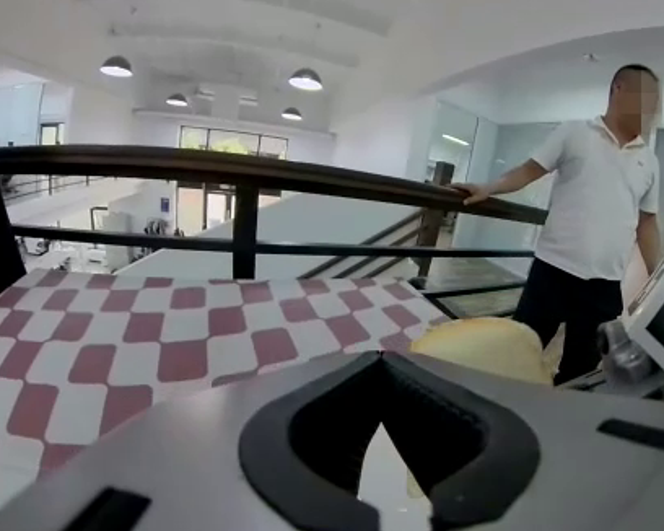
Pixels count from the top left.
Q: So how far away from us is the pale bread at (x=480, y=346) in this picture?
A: 0.5 feet.
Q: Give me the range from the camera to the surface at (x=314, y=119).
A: 17.9 feet.
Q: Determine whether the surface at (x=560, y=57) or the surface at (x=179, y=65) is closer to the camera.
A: The surface at (x=560, y=57).
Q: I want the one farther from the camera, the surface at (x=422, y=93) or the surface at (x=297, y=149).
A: The surface at (x=297, y=149).
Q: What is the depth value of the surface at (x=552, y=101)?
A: 6.4 feet.
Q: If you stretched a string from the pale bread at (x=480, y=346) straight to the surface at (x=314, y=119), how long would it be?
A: 21.2 feet.
